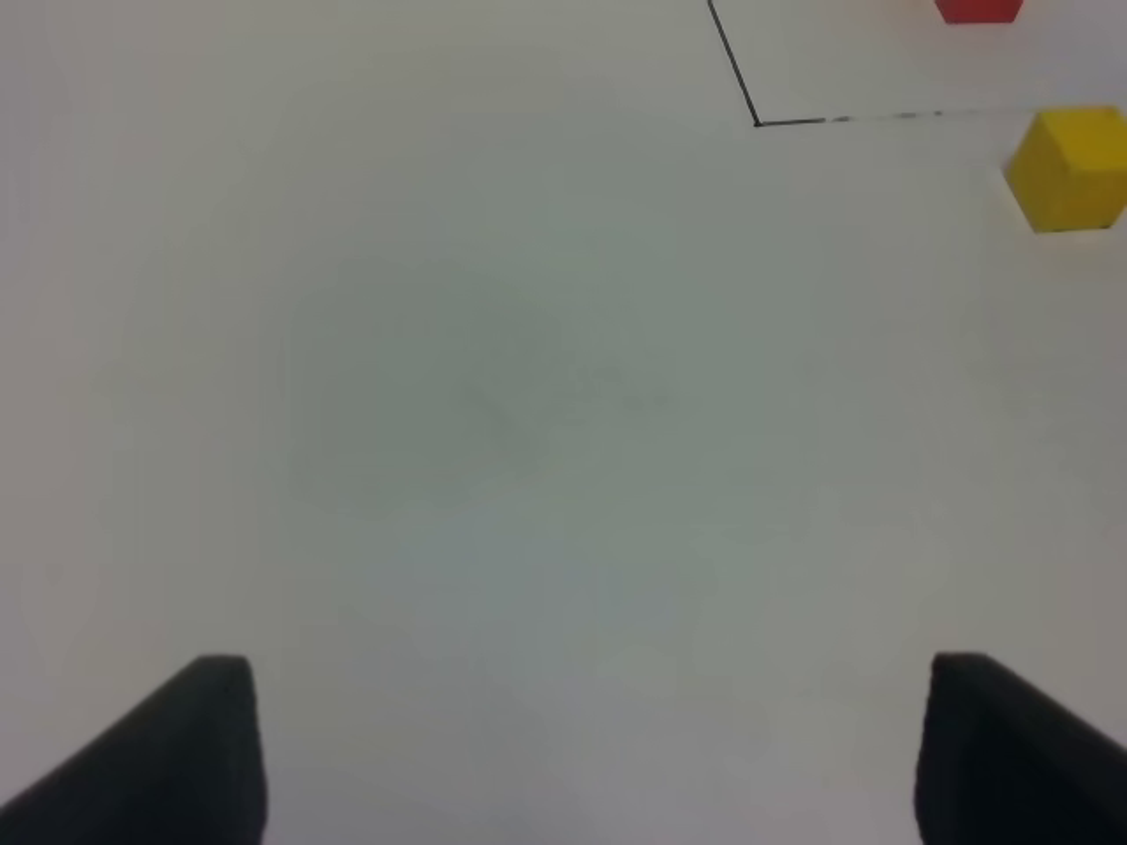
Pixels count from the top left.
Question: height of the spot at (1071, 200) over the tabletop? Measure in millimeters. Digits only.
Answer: 20

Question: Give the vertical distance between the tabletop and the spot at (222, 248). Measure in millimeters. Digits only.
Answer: 0

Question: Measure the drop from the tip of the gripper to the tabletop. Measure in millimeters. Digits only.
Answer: 217

